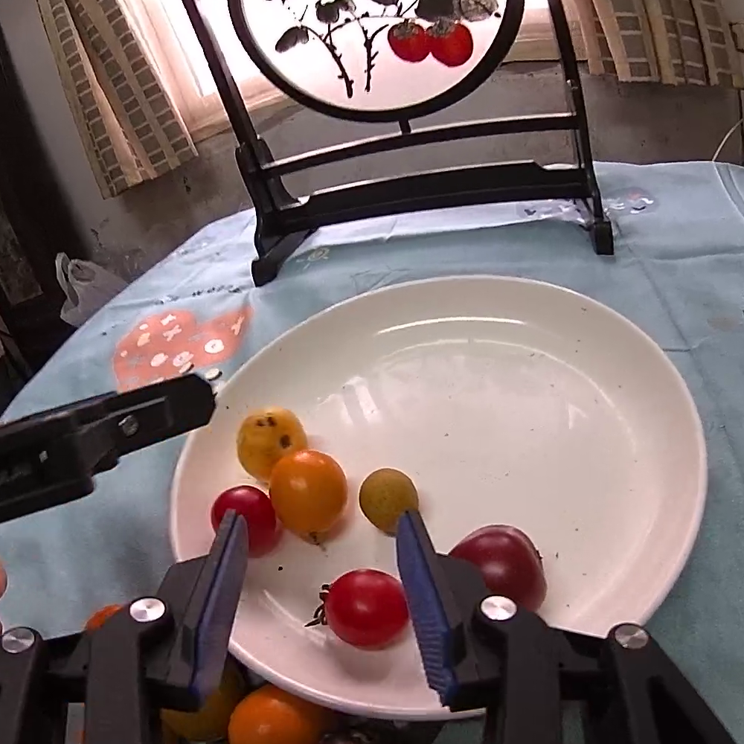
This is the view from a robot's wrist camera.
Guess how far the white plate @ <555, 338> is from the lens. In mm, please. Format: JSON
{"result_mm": 243}

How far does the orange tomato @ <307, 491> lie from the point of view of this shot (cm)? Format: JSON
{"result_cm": 19.5}

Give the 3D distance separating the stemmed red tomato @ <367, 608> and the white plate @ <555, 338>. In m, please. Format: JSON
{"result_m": 0.188}

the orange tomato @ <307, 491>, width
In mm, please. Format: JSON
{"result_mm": 37}

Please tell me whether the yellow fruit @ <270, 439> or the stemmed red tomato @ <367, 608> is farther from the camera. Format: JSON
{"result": "yellow fruit"}

